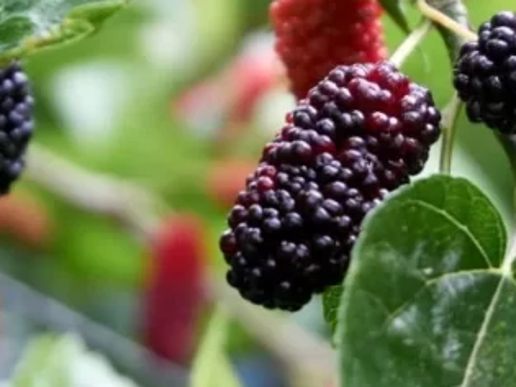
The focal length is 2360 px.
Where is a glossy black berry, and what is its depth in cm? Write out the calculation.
Pixel: (325, 182)
Opposite edges: (243, 294), (403, 77)
Span in the image = sqrt((403 - 243)^2 + (294 - 77)^2) = 270 px
True span ≈ 2.5 cm
Distance from the camera = focal length * true span / span in the image = 2360 * 2.5 / 270 = 21.9 cm
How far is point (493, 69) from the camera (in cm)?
23.1
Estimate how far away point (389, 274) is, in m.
0.217
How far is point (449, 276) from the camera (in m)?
0.225
